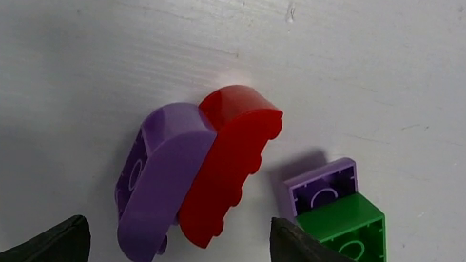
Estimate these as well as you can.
Query: Is the green brick at pixel x=347, y=225 less or more of a hazard to an arm working on the right side of the view than to one on the left?
Result: more
Query: Relative to the green brick at pixel x=347, y=225, is a rightward gripper move in the camera view a move toward or away from it?
Result: toward
